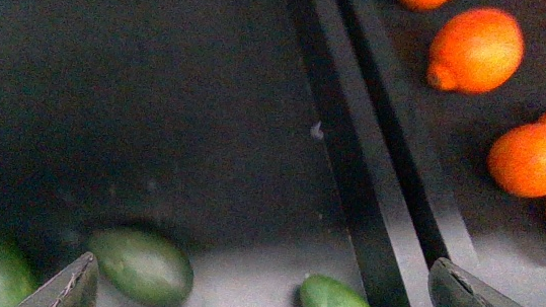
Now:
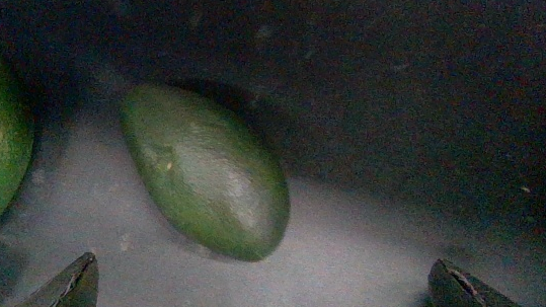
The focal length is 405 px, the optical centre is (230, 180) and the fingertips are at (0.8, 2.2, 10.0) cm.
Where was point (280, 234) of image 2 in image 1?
[191, 285]
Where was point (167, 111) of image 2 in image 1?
[114, 240]
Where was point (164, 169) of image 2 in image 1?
[120, 269]
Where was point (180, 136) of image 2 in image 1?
[123, 250]
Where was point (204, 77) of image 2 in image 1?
[127, 217]
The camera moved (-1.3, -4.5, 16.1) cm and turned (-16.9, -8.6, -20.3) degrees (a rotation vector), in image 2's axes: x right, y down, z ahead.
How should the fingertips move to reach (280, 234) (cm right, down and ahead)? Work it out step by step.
In image 1: (191, 285)
Lens distortion: small
Corrected for the turn = (191, 285) rotated by (16.9, 8.6, 20.3) degrees = (239, 156)
Parallax in y = 156 − 234 = -78 px
Pixels from centre = 156 − 180 = -24 px
Depth = (focal length × move down − pixels from centre × move ahead) / parallax = (405 × (-4.5) − (-24) × 16.1) / (-78) = (-1822.5 − (-386.4)) / (-78) = -1436.1 / (-78) = 18.4 cm
Right of the camera = (x − centre x) × depth / focal length = (280 − 230) × 18.4 / 405 = 2.3 cm
Down from the camera = (y − centre y) × depth / focal length = (234 − 180) × 18.4 / 405 = 2.5 cm
Offset = (right, down, depth) − fingertips = (2.3, 2.5, 18.4) − (0.8, 2.2, 10.0) = (1.5, 0.3, 8.4) cm
Is that point where the fingertips would close? no
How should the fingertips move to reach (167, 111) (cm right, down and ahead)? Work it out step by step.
In image 1: (114, 240)
Lens distortion: small, but there's too little parallax to triangulate reliably
Estimated depth ≈ 17.5 cm
Right of the camera = (x − centre x) × depth / focal length = (167 − 230) × 17.5 / 405 = -2.7 cm
Down from the camera = (y − centre y) × depth / focal length = (111 − 180) × 17.5 / 405 = -3.0 cm
Offset = (right, down, depth) − fingertips = (-2.7, -3.0, 17.5) − (0.8, 2.2, 10.0) = (-3.5, -5.2, 7.5) cm
Is that point where the fingertips would close? no
